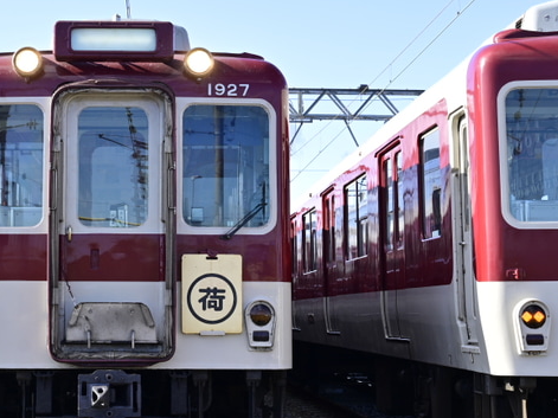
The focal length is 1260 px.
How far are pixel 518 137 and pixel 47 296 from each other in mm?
3202

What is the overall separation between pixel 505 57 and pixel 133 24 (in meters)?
2.48

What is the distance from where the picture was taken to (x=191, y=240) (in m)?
8.45

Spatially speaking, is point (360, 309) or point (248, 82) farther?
point (360, 309)

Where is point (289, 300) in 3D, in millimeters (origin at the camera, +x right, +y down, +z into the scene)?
(63, 595, 8372)

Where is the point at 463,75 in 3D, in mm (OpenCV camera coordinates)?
(1243, -911, 8689)

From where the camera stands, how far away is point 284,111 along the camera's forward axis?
8.59 m

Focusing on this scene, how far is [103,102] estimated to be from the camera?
8.51 metres

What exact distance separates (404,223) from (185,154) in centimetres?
300

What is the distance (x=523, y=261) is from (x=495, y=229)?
0.25 m

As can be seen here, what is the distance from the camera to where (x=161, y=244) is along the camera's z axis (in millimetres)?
8417

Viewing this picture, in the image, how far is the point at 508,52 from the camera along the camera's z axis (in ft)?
27.2

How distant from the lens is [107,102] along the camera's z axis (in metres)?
8.52

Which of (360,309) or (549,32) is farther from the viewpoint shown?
(360,309)

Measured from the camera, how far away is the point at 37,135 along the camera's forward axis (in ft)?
27.6

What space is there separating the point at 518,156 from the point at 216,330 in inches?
88.5

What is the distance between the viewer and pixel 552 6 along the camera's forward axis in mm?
8661

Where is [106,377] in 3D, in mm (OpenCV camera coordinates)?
(-1116, 1083, 8134)

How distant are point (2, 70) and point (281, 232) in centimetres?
219

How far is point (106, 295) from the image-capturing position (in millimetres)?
8375
